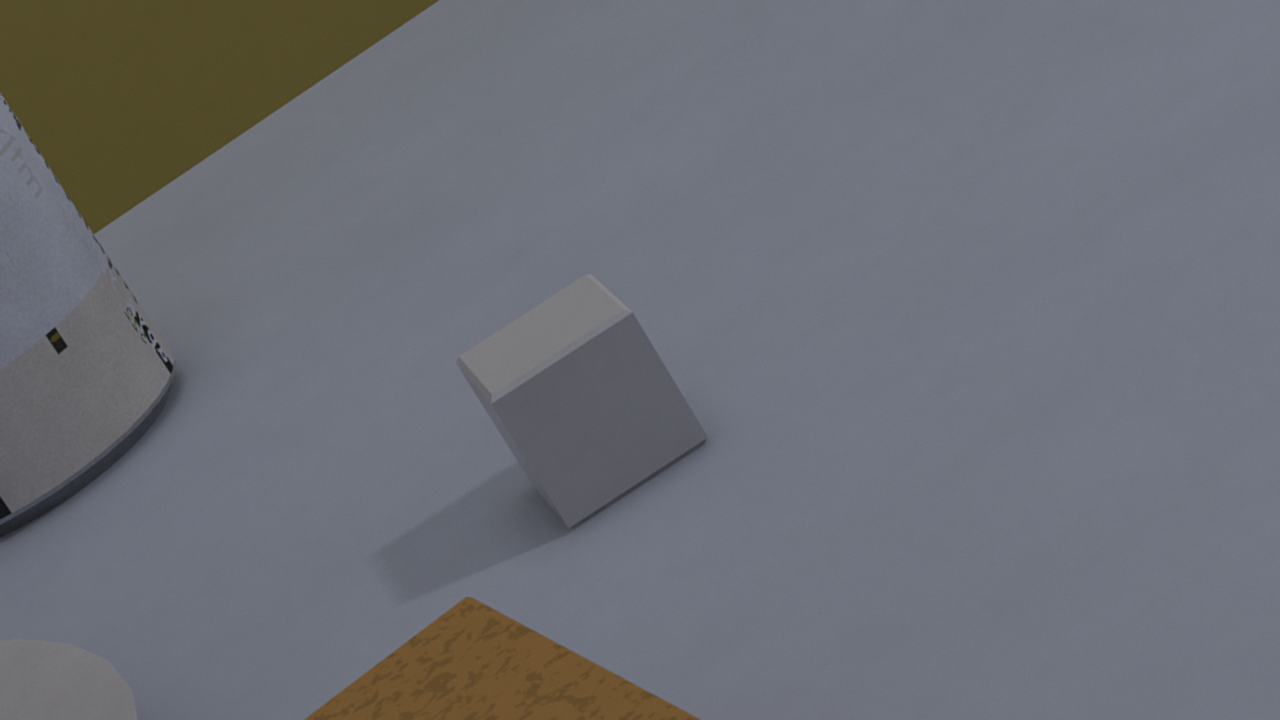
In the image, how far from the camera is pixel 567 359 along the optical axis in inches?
24.61

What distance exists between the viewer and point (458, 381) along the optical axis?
726mm

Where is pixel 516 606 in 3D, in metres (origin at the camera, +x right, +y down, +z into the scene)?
(-0.020, 0.041, 0.619)

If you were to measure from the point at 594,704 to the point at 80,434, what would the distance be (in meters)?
0.322

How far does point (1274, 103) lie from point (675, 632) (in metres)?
0.144

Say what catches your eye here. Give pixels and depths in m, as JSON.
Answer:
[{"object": "cube", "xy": [582, 400], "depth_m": 0.628}]

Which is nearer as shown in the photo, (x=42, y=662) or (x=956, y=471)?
(x=956, y=471)

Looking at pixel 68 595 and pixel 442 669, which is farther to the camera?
pixel 68 595

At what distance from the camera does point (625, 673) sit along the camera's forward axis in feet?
1.888

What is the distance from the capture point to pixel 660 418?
2.074ft

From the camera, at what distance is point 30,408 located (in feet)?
2.549

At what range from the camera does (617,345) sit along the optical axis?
627 mm

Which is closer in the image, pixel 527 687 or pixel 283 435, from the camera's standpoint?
pixel 527 687

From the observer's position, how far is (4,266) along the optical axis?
77.3 centimetres

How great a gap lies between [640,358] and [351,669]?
0.072 meters

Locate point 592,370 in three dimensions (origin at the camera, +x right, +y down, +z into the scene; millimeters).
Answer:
(-8, 2, 627)

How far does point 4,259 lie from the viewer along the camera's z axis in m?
0.773

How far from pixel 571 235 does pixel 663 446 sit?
0.455 feet
